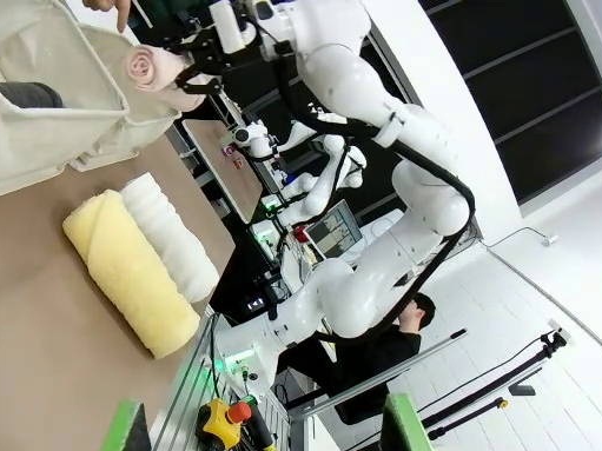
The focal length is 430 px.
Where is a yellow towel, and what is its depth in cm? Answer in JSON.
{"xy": [132, 271], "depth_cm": 49.0}
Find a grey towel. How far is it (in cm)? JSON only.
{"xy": [31, 95], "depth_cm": 40.7}
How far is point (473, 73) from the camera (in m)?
3.953
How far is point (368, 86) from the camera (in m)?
0.566
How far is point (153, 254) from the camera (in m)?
0.529
